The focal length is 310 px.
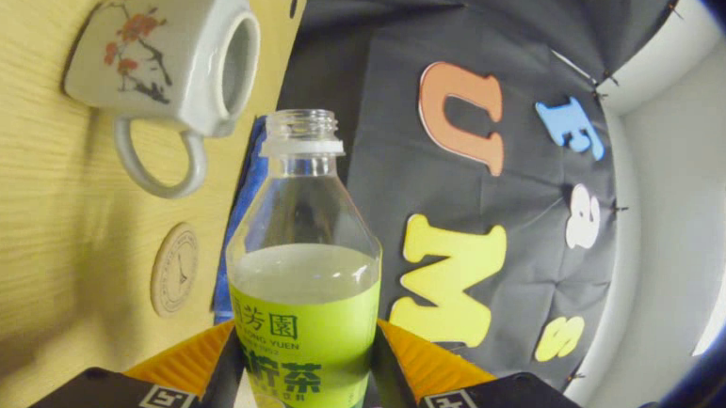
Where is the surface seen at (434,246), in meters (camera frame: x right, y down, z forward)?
(0.158, 0.106, 0.647)

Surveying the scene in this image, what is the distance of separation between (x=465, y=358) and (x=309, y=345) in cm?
68.1

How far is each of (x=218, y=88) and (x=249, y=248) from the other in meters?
0.066

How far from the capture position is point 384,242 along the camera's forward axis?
2.013 feet

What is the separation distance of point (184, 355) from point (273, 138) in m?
0.105

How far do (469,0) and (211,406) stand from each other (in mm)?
1271

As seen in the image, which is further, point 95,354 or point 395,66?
point 395,66

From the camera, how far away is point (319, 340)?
100mm

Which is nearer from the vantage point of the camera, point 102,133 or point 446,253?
point 102,133

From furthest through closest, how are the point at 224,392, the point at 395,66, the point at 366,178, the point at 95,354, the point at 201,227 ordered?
the point at 395,66 → the point at 366,178 → the point at 201,227 → the point at 95,354 → the point at 224,392

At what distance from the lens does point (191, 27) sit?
0.069 meters

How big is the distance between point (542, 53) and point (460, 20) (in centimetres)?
47.1

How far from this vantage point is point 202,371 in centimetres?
8.2

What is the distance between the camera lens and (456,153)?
2.381 feet

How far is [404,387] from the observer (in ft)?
0.283

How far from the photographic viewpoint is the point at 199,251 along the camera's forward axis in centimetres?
28.6

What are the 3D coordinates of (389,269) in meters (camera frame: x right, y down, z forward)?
(0.056, 0.150, 0.606)

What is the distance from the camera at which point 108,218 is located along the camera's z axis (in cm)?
12.6

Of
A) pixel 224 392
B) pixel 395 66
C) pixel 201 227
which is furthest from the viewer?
pixel 395 66

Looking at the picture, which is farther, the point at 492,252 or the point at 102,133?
the point at 492,252

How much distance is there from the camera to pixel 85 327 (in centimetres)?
9.9

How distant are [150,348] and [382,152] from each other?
0.583 meters

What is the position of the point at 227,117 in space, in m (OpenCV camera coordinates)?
(-0.052, -0.038, 0.105)
